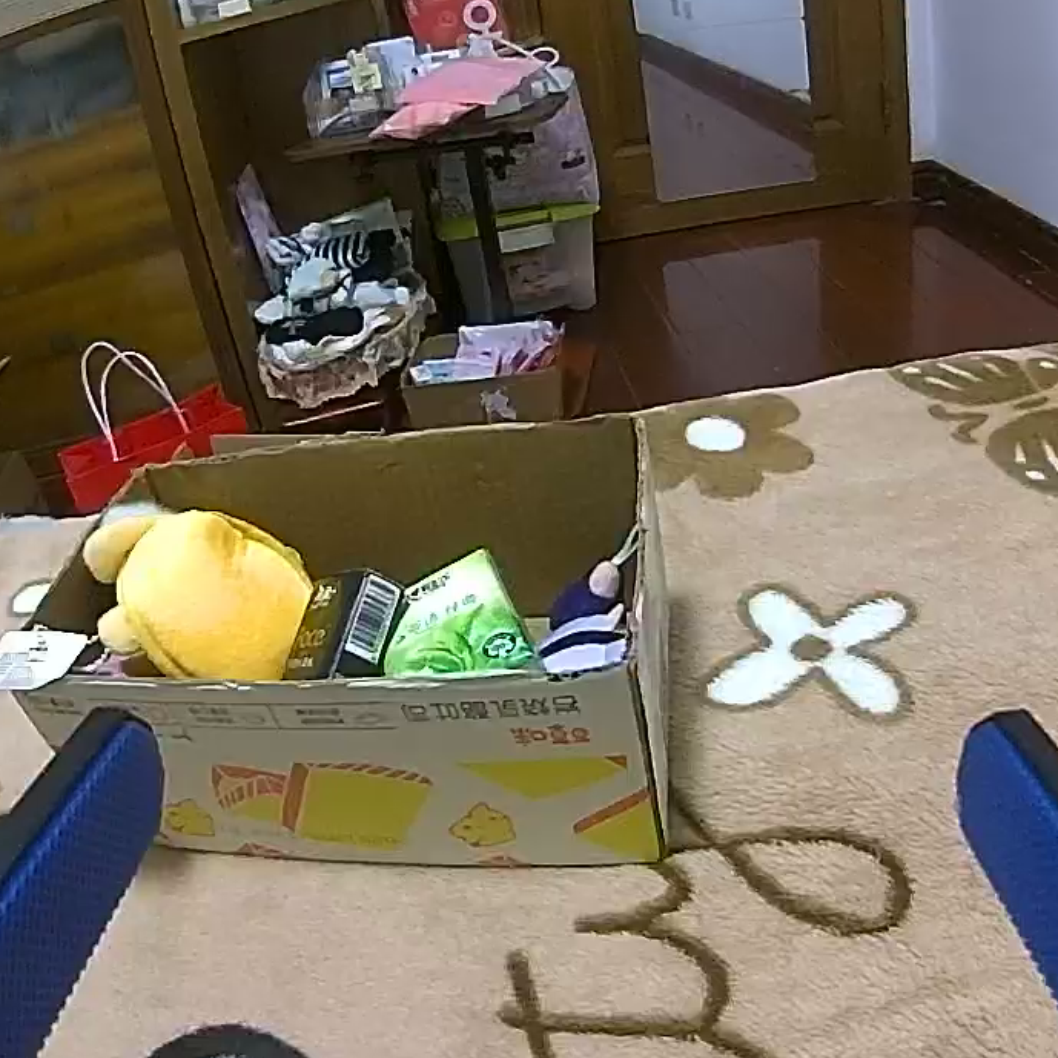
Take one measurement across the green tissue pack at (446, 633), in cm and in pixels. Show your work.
Actual size ≈ 5.3 cm
Edges: (380, 665), (512, 603)
Size in pixels = √((512 − 380)² + (665 − 603)²) = 146 px
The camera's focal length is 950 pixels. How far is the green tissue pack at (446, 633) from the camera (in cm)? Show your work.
Distance = focal length × actual size ÷ size in pixels = 950 × 5.3 ÷ 146 = 34.5 cm
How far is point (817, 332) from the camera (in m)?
1.670
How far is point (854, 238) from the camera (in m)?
2.034
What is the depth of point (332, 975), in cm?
30.3
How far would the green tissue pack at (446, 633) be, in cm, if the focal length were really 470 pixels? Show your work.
Distance = focal length × actual size ÷ size in pixels = 470 × 5.3 ÷ 146 = 17.1 cm
